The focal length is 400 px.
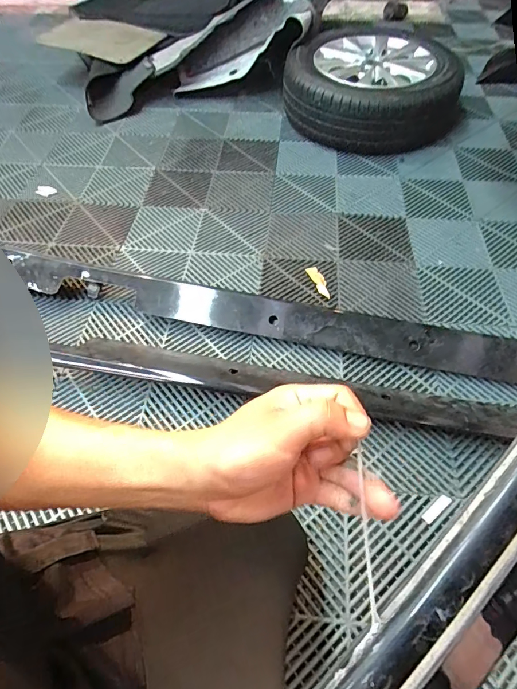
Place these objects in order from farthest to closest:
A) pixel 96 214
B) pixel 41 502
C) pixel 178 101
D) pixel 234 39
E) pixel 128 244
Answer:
pixel 178 101 → pixel 234 39 → pixel 96 214 → pixel 128 244 → pixel 41 502

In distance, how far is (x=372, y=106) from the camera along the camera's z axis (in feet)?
4.053

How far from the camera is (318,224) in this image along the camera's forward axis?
114.1 cm

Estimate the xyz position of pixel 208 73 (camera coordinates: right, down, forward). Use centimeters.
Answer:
(-20.3, -109.6, 161.4)

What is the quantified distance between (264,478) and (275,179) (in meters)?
1.216

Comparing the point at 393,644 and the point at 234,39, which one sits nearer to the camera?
the point at 393,644

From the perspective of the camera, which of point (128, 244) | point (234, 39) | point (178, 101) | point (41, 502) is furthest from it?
point (178, 101)

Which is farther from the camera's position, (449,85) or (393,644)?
(449,85)

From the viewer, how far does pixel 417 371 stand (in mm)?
835

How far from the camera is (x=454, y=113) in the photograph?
4.425ft

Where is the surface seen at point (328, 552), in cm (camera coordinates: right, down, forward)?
(11.4, 33.9, 64.9)

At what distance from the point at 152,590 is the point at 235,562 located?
9.8 centimetres

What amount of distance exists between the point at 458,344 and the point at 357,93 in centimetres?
86.2

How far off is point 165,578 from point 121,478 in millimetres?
217

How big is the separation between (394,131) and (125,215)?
900mm

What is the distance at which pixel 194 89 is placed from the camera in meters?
1.722

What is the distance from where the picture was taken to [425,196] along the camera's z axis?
121.3 cm

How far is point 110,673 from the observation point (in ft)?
1.098

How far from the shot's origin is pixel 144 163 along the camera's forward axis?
1.329 meters

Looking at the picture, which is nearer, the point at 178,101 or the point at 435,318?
the point at 435,318

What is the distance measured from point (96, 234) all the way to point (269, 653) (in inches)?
44.47

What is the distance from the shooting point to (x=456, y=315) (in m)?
0.933

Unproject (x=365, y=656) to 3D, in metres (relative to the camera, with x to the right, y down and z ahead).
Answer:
(0.063, 0.184, 0.236)
